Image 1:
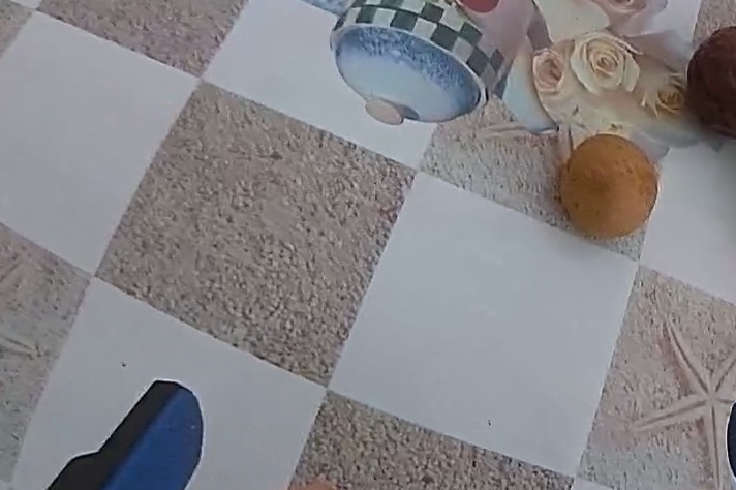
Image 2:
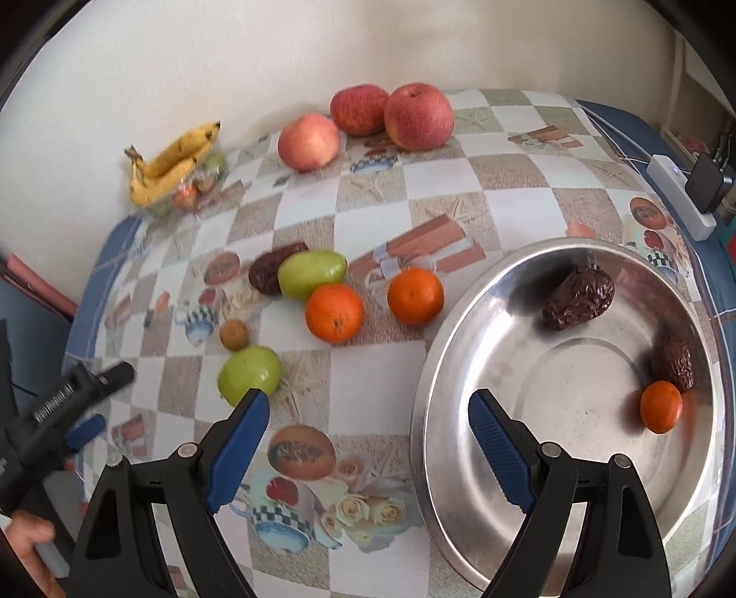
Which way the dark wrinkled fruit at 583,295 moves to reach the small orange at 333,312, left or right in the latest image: left.
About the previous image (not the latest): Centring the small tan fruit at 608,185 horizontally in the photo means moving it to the left.
